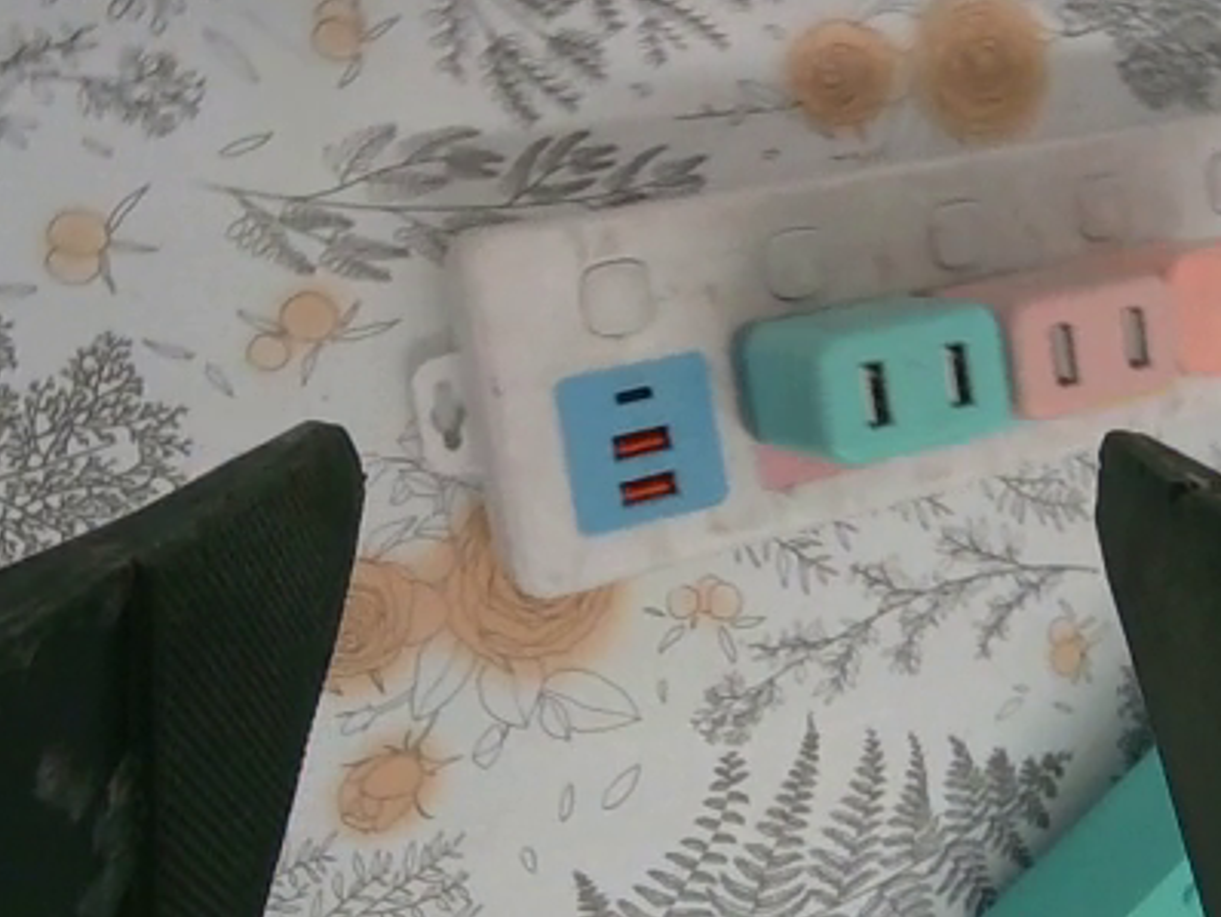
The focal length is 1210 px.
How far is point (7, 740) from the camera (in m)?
0.078
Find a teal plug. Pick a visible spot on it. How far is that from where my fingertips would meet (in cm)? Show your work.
Where the fingertips would meet: at (722, 451), depth ≈ 14.9 cm
Teal plug: at (891, 375), depth ≈ 22.4 cm
Forward = object depth - fingertip depth = 22.4 - 14.9 = 7.5 cm
Right of the fingertips ≈ 3.2 cm
Down from the fingertips ≈ -0.5 cm
Total distance = √(forward² + right² + down²) = √(7.5² + 3.2² + (-0.5)²) = 8.2 cm
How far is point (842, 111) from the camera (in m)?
0.304
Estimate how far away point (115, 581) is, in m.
0.093
